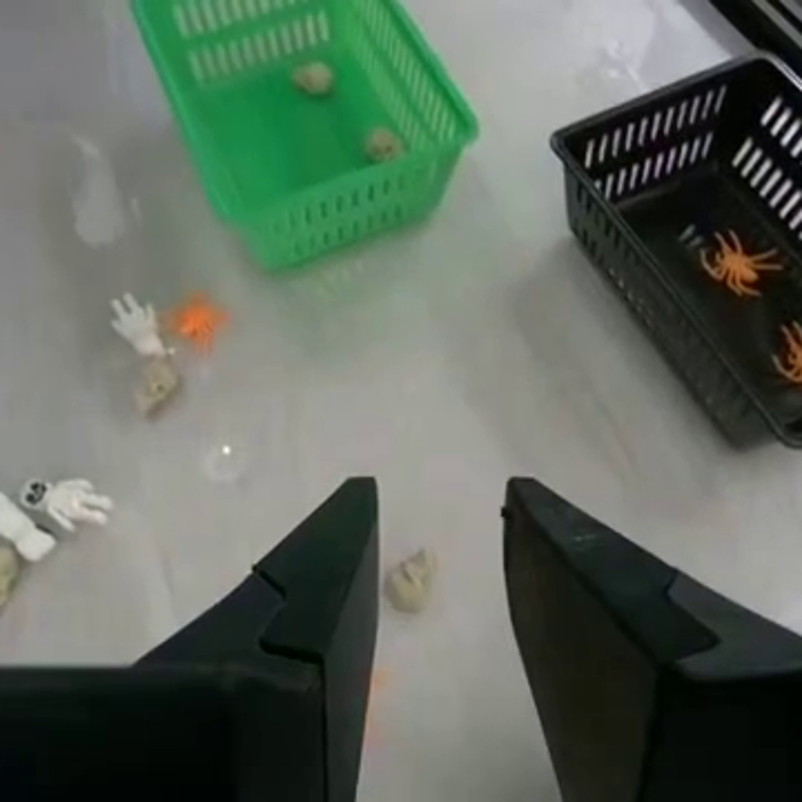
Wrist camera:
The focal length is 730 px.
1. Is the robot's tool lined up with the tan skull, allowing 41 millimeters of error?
no
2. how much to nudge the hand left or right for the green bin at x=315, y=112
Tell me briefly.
Should be 48 millimeters left.
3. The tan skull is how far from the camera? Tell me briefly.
Somewhere near 266 millimeters.
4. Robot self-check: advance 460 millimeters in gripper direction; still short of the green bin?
no
